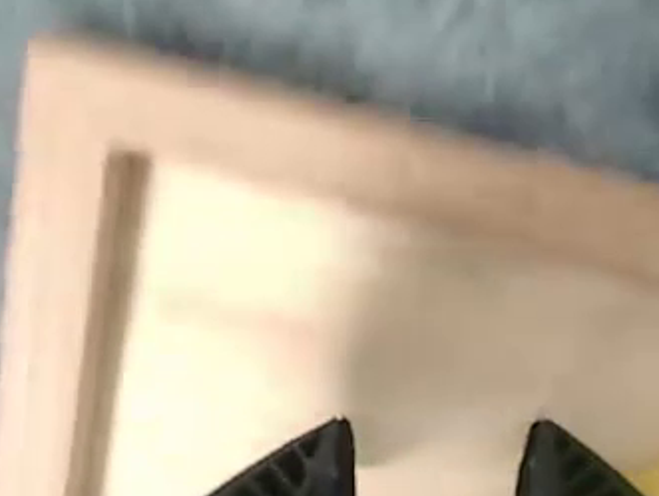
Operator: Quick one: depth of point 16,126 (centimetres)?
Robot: 11.6 cm
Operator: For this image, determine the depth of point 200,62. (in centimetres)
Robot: 11.1 cm
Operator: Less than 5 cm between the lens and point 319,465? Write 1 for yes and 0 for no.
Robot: 0
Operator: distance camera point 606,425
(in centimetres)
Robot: 12.1 cm
